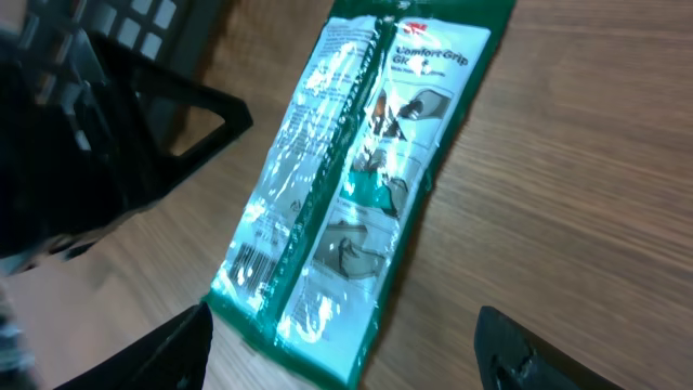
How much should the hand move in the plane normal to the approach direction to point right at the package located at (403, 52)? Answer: right: 0.039 m and up: 0.060 m
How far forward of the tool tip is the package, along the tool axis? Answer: approx. 0.183 m
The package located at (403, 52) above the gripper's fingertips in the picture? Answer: yes
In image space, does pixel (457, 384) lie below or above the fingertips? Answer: below
